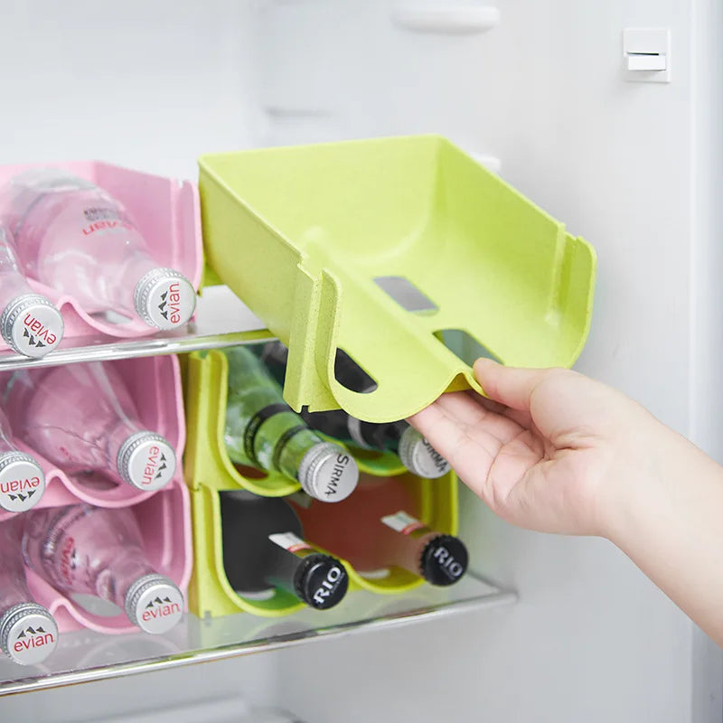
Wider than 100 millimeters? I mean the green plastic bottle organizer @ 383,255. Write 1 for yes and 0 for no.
1
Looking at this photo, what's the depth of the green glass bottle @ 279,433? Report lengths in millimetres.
Roughly 799 millimeters
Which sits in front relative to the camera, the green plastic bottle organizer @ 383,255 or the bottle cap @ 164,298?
The bottle cap
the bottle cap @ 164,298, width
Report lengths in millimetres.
Roughly 26 millimeters
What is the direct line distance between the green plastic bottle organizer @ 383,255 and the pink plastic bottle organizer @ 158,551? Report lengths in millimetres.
Roughly 182 millimeters
